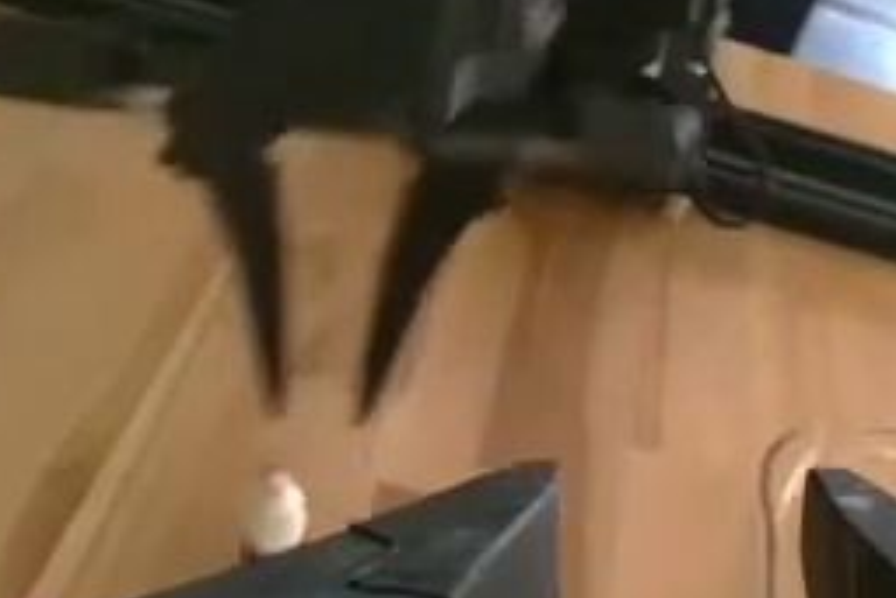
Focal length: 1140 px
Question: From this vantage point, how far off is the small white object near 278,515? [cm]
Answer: 34.3 centimetres

